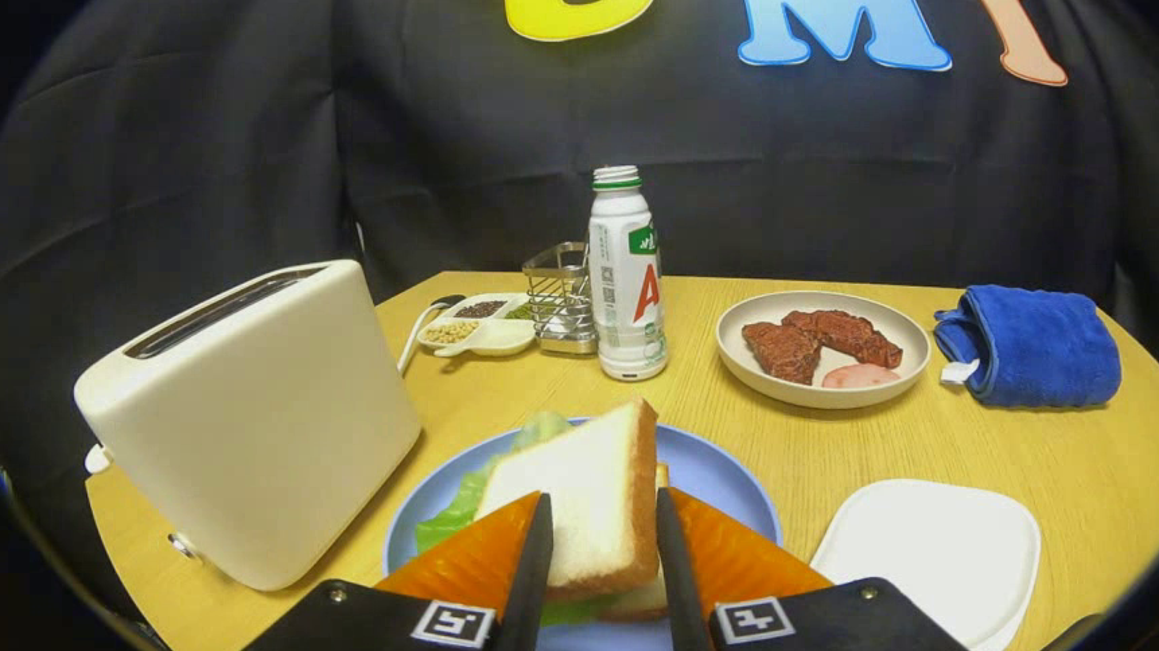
Prompt: After mirroring the image left-to-right, would the bottle at (622, 254) sit to the right or left of the white toaster?
Response: left

Prompt: If the white toaster were moved to exactly where the bottle at (622, 254) is, would it look bigger in the photo?
Response: no

Prompt: Would 'it's to the left of the white toaster' be a correct hint for locating the bottle at (622, 254) in this photo?
Response: no

Prompt: If you cut the picture in two and binned the half with the part of the blue cloth at (981, 328), which half, right or left, did you bin?
Response: right

